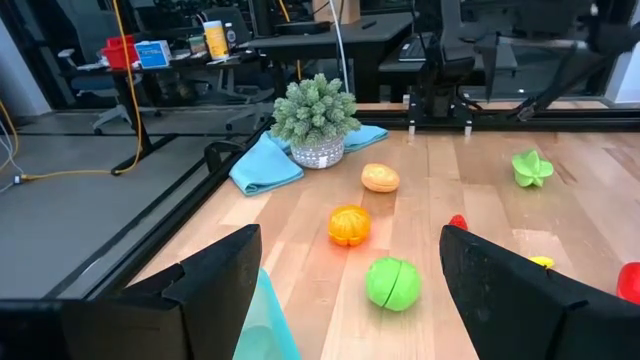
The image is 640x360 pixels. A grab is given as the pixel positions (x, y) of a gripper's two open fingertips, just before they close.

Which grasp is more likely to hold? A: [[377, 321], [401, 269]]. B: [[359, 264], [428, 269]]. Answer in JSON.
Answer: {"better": "A", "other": "slips"}

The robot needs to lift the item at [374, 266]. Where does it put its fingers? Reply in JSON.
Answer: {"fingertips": [[355, 290], [431, 297]]}

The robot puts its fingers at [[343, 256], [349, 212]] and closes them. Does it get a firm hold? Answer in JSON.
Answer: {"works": true}

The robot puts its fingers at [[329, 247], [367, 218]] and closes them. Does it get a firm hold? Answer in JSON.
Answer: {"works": true}

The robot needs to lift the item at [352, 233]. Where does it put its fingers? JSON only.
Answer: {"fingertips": [[318, 227], [382, 240]]}

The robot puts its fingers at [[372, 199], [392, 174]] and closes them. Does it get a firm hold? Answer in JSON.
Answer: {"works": true}

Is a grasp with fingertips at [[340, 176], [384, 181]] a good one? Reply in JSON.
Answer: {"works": false, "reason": "finger_hits_object"}

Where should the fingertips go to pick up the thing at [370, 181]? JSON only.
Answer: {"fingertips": [[357, 182], [404, 189]]}

